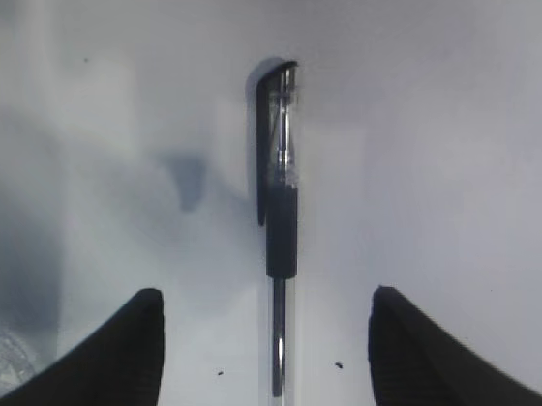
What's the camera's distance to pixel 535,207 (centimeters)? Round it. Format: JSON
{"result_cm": 16}

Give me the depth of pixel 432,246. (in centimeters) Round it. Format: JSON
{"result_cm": 16}

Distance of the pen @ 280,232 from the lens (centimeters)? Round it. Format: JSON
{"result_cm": 15}

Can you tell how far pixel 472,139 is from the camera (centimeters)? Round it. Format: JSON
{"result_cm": 15}

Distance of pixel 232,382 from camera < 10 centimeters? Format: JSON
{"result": false}

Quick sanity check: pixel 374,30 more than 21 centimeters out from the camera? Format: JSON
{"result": false}

